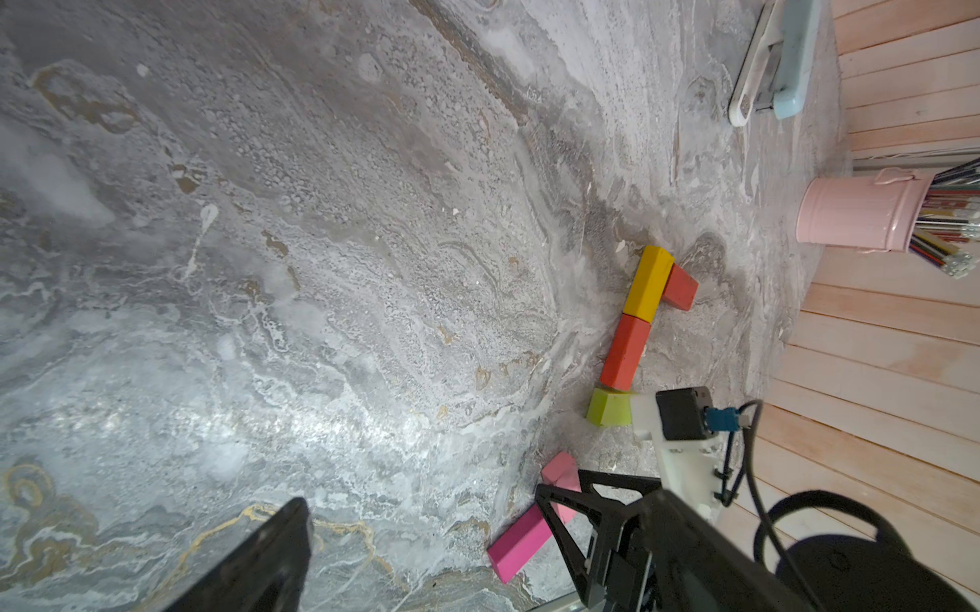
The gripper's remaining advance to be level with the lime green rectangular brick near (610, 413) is 17 centimetres.
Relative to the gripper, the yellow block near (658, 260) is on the right.
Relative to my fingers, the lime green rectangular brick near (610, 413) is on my right.
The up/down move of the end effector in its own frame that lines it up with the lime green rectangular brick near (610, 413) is 12 centimetres down.
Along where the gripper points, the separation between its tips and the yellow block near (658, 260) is 22 centimetres.
